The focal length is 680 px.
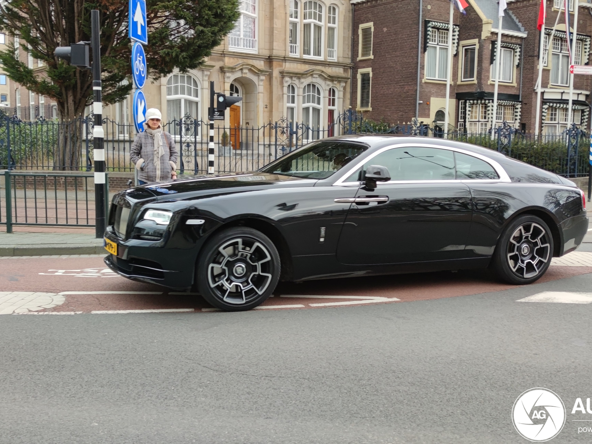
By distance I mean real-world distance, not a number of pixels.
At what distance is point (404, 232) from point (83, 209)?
6163mm

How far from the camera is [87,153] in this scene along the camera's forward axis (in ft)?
54.5

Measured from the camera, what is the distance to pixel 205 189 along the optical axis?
593cm

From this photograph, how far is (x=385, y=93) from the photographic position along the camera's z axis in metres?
36.5

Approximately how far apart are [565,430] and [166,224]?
3.46 metres

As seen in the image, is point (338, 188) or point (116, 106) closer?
point (338, 188)

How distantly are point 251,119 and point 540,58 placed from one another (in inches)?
579

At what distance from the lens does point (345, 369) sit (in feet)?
14.5

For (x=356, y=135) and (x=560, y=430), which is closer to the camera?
(x=560, y=430)

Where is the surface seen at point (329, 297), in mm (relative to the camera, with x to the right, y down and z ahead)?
(321, 727, 6501)

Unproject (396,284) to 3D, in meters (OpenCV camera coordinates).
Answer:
(1.07, 0.67, 7.14)

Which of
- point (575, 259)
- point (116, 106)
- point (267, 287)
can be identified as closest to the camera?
point (267, 287)

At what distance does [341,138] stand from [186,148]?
11.0 meters

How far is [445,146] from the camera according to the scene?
271 inches

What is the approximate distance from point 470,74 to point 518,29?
15.5ft

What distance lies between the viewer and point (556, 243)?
7.32m

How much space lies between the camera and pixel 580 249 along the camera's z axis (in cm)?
976

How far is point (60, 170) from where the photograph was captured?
17.5m

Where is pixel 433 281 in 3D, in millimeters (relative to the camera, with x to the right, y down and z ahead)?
(1502, 644, 7337)

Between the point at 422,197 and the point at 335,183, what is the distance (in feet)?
2.99

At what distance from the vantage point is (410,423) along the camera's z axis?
358cm

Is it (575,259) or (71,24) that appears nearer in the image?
(575,259)

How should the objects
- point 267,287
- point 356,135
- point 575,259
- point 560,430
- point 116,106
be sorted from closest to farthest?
point 560,430 → point 267,287 → point 356,135 → point 575,259 → point 116,106
